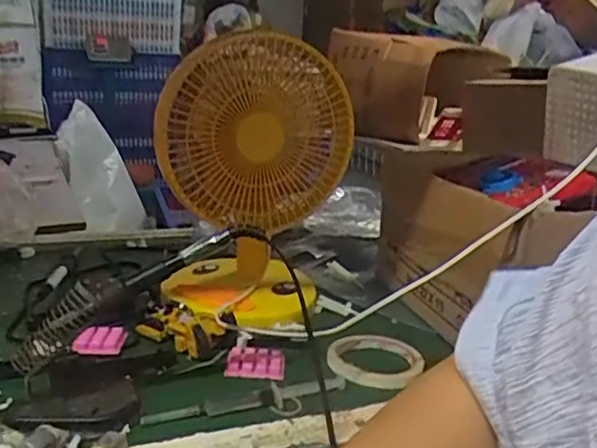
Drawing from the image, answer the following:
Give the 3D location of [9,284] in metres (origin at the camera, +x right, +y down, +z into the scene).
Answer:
(-0.378, 0.080, 0.830)

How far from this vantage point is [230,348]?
0.679 meters

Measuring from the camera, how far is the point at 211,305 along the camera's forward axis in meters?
0.728

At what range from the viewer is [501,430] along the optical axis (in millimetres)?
357

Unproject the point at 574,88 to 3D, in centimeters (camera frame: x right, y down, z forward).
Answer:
(53.4, -26.1, 125.6)

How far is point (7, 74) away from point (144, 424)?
1.582m

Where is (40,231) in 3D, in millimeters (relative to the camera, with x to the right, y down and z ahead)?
(-406, 12, 999)

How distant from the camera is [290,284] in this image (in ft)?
2.687

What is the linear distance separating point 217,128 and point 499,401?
1.447ft

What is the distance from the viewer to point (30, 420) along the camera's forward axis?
1.738 feet

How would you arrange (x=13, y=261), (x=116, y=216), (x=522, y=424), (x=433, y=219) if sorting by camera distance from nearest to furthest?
(x=522, y=424), (x=433, y=219), (x=13, y=261), (x=116, y=216)

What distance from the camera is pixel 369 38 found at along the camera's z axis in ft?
6.038

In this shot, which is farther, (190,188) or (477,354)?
(190,188)

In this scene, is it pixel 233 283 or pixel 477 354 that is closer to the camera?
pixel 477 354

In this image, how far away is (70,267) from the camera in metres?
0.873

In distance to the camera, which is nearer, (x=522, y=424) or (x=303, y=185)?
(x=522, y=424)

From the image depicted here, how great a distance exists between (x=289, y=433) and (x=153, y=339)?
221 mm

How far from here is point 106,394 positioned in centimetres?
58.8

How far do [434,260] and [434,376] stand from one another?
0.368 meters

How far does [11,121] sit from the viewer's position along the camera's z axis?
193.6 cm

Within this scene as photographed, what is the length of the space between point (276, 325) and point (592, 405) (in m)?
0.472

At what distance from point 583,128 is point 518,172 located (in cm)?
54.7

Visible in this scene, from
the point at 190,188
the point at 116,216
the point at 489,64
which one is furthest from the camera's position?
the point at 116,216
